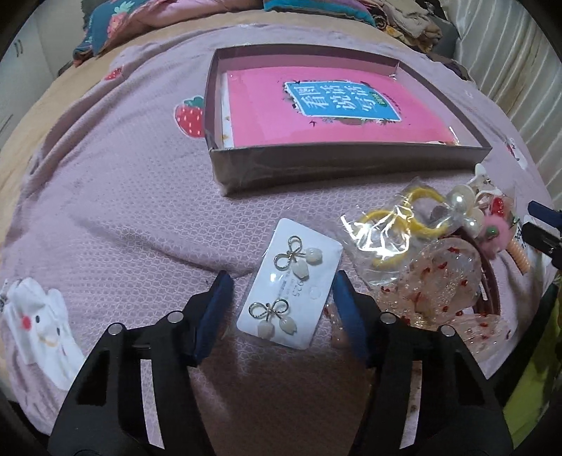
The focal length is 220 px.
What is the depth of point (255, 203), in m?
0.137
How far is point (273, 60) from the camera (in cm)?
24.0
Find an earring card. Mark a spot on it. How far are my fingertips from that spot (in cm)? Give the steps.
Where the fingertips would meet: pixel (280, 280), depth: about 13.1 cm
Earring card: pixel (307, 295), depth: about 10.3 cm
Forward = object depth - fingertip depth = 10.3 - 13.1 = -2.8 cm
Right of the fingertips: about 1.4 cm
Down from the fingertips: about 0.1 cm
Straight-line distance = sqrt(forward^2 + right^2 + down^2) = sqrt((-2.8)^2 + 1.4^2 + 0.1^2) = 3.1 cm
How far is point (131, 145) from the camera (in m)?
0.160
